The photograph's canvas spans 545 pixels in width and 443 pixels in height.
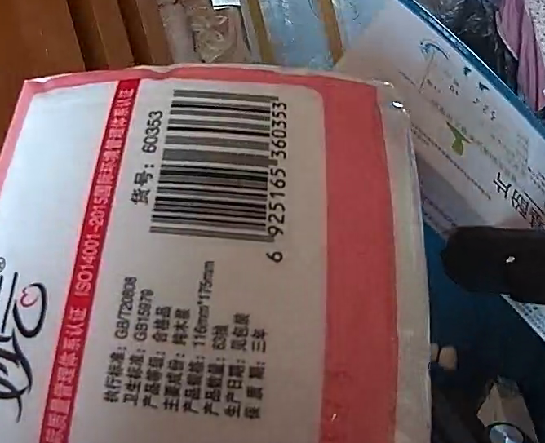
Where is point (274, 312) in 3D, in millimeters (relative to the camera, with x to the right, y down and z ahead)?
(1, 15, 85)

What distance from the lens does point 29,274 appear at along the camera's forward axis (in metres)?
0.084

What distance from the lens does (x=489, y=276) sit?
0.409 feet

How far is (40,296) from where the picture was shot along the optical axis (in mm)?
83

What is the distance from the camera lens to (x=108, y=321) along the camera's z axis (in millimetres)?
82

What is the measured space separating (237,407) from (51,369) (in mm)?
32

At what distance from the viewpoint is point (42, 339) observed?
8.0cm

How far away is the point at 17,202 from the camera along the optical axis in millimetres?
89

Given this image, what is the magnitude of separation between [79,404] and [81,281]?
0.022m

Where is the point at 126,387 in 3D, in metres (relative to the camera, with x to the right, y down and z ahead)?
(-0.023, 0.028, 0.078)

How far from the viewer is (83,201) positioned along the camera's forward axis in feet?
0.295

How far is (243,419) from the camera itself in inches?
3.06

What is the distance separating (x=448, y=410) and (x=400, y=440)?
0.047ft

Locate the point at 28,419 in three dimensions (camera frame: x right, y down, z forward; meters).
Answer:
(-0.041, 0.035, 0.074)

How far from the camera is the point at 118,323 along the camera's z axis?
0.269 feet
